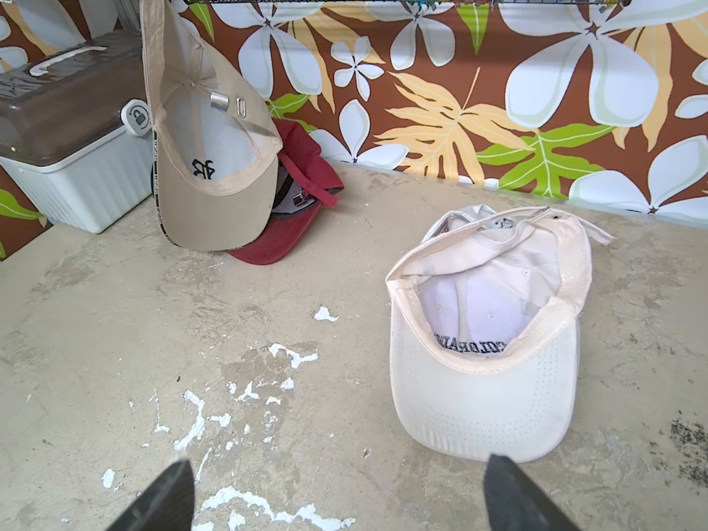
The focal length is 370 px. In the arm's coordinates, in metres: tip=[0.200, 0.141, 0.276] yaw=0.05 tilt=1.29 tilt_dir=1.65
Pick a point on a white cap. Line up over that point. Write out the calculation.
White cap: pixel (486, 353)
Spot straight below the gripper: below the picture
Offset right in the picture ≈ 0.134 m
Offset up in the picture ≈ 0.201 m
Picture right, in the arm's axes = (cos(yaw), sin(yaw)) = (cos(0.05), sin(0.05)) = (0.999, 0.050)
Picture up, in the arm's axes = (-sin(yaw), cos(yaw)) = (-0.050, 0.999)
Move = offset right · picture right + offset up · picture up = 0.134 · (0.999, 0.050) + 0.201 · (-0.050, 0.999) = (0.124, 0.207) m
Target = tip + move = (0.200, 0.141) + (0.124, 0.207) = (0.324, 0.348) m
Length of the move = √(0.124² + 0.207²) = 0.241 m
Lined up before moving (within 0.02 m)? 0.241 ≥ 0.02, so no
